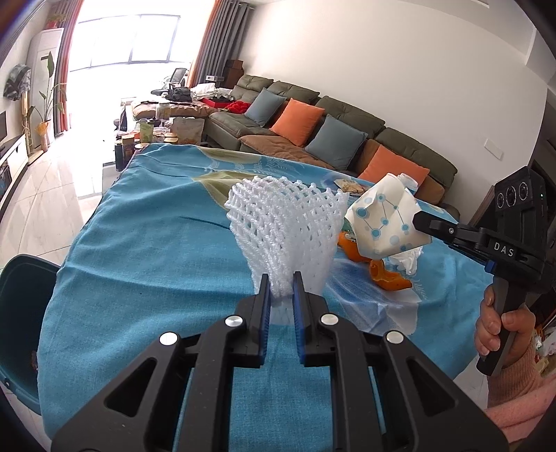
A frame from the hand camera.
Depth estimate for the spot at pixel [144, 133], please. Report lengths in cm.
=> I'd say 88.5 cm.
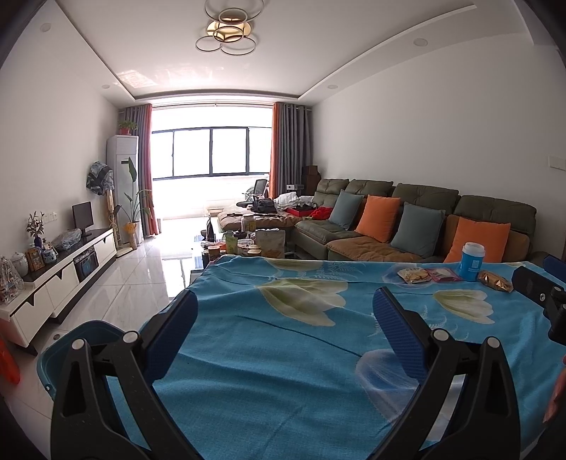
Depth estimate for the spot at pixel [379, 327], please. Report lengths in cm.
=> I'd say 24.8 cm.
